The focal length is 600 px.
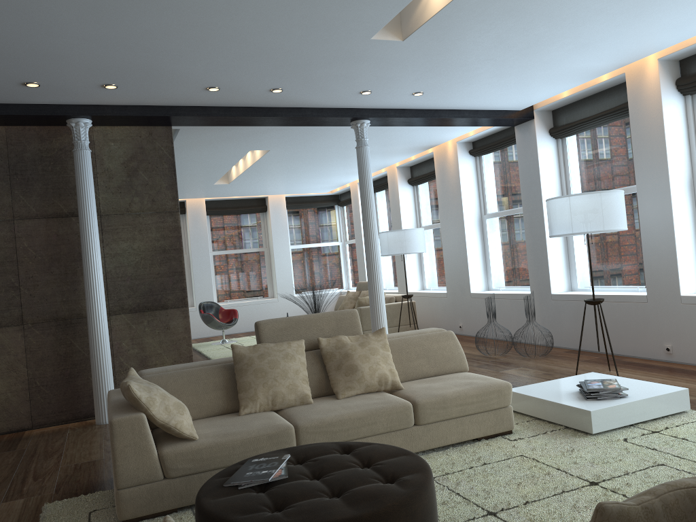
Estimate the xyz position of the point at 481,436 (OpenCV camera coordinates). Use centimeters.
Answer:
(89, 117, 402)

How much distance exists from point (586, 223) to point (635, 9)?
5.89 ft

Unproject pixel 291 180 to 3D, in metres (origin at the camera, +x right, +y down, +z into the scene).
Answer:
(-1.08, -1.55, 11.57)

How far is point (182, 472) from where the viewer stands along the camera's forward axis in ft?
10.8

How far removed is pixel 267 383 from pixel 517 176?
587 centimetres

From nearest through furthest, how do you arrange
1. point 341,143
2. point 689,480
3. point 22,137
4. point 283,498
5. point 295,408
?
point 689,480 → point 283,498 → point 295,408 → point 22,137 → point 341,143

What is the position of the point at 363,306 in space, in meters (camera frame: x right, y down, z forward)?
(0.25, 0.73, 9.70)

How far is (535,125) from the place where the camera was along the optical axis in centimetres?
760

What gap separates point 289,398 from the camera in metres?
3.91

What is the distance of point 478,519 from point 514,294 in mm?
5710

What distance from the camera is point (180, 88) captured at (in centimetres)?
540

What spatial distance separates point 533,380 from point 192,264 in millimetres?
8879

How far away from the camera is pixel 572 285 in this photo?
7681mm

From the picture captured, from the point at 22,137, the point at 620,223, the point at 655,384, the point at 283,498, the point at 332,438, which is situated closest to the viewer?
the point at 283,498

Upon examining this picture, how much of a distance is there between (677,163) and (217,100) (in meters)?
4.56

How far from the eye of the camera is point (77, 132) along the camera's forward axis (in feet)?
18.8

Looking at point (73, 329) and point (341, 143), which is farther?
point (341, 143)

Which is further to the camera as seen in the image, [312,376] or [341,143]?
[341,143]

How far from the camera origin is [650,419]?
4.16 meters

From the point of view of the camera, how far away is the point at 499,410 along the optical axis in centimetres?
408

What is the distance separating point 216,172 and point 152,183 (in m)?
3.79

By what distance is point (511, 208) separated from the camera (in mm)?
8746

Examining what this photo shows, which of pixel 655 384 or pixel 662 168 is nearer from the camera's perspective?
pixel 655 384
